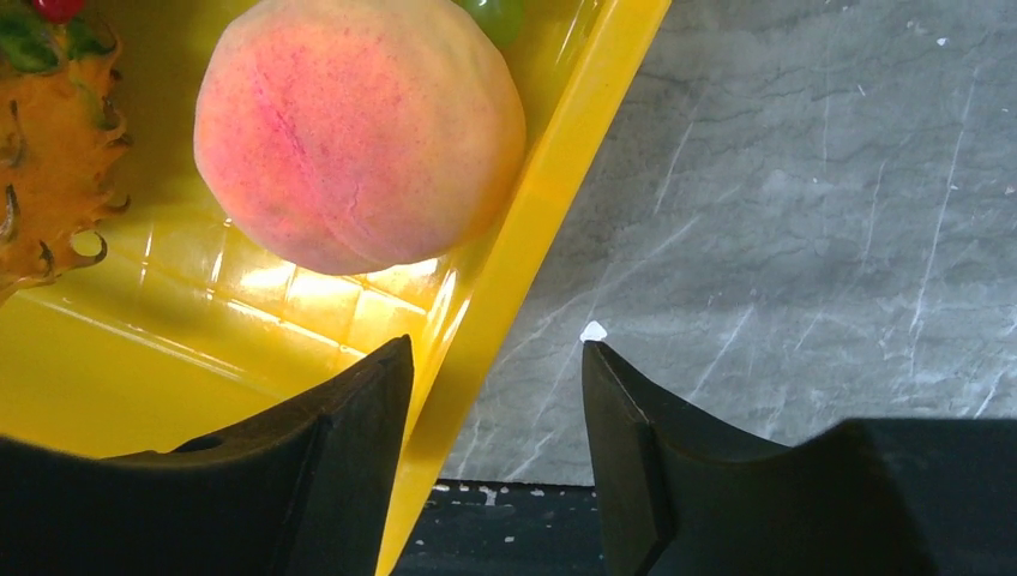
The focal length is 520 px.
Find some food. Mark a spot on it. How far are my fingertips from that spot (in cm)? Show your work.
Where the fingertips would meet: pixel (497, 351), depth ≈ 14.9 cm
Food: pixel (361, 123), depth ≈ 10.1 cm
Forward = object depth - fingertip depth = 10.1 - 14.9 = -4.8 cm
Right of the fingertips ≈ -2.5 cm
Down from the fingertips ≈ -5.0 cm
Straight-line distance = √(forward² + right² + down²) = √((-4.8)² + (-2.5)² + (-5.0)²) = 7.4 cm
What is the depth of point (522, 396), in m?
0.21
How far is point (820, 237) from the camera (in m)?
0.18
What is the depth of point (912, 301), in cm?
18.5
